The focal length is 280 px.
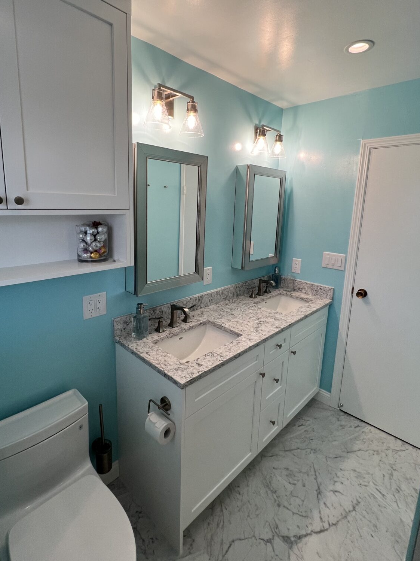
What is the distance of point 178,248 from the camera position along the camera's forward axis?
1.70 metres

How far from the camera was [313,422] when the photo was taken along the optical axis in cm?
232

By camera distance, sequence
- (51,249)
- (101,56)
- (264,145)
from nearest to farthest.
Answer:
(101,56)
(51,249)
(264,145)

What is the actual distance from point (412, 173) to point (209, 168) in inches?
52.0

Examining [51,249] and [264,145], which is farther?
[264,145]

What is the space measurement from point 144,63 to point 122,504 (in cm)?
238

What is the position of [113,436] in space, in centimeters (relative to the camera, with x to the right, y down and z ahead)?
(-57, 89, 171)

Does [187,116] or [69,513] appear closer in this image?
[69,513]

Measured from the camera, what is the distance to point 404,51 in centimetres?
140

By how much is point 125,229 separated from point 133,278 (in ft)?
1.10

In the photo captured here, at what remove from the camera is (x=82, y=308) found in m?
1.39

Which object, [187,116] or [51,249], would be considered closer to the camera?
[51,249]

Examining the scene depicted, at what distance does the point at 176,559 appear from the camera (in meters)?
1.43

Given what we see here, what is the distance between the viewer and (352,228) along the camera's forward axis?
212 cm

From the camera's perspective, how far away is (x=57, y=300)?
1.30m

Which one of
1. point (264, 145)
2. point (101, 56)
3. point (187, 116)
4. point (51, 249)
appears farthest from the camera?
point (264, 145)

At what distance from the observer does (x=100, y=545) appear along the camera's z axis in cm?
105

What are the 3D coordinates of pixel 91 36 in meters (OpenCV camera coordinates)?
(-0.44, -0.90, 0.95)

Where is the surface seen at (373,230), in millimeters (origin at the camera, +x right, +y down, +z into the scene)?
(1169, -374, 2043)

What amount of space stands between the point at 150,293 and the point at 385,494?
181 cm

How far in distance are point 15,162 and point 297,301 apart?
6.91 ft

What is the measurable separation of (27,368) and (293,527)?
156cm

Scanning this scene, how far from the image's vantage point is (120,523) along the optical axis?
1.12 metres
